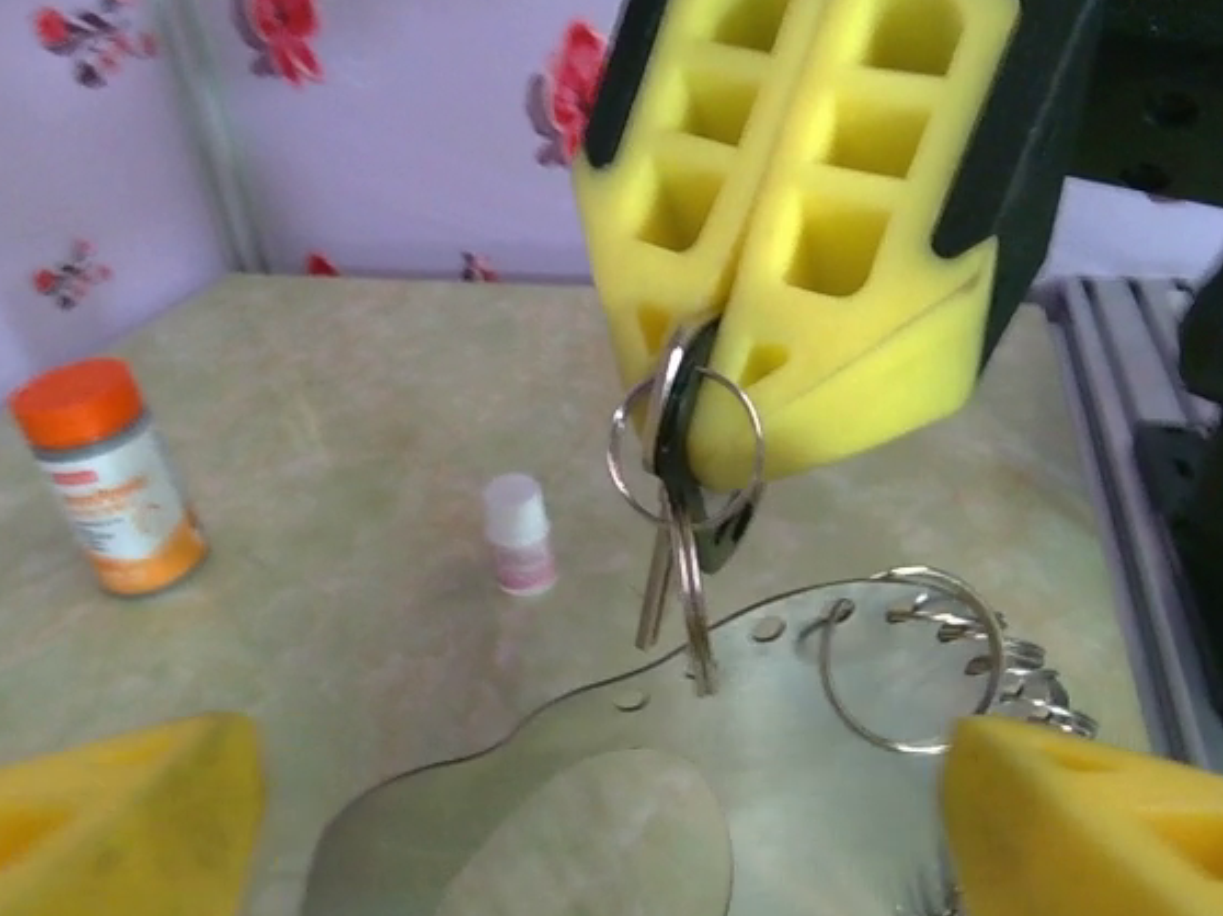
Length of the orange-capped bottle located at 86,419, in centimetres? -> 11.5 cm.
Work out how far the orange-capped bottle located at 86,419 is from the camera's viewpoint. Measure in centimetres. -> 37.4 cm.
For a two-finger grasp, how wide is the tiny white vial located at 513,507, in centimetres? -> 2.7 cm.
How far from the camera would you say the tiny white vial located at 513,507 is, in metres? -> 0.378 m.
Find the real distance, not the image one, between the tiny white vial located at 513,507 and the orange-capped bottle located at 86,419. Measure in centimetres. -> 19.1 cm.
